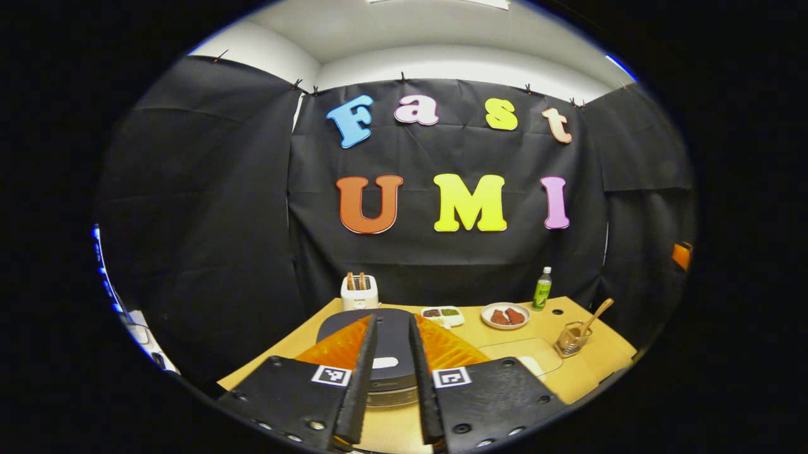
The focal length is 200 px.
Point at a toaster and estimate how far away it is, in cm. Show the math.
Position in the image: (359, 294)
Opposite edges: (340, 292), (377, 289)
Size in the image = √((377 - 340)² + (292 - 289)²) = 37 px
Actual size ≈ 11.6 cm
Depth = focal length × actual size / size in the image = 200 × 11.6 / 37 = 62.7 cm
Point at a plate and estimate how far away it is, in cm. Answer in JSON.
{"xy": [505, 316], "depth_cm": 61.1}
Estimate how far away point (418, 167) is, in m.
0.838
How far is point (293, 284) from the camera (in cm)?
85.0
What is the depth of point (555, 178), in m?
0.717
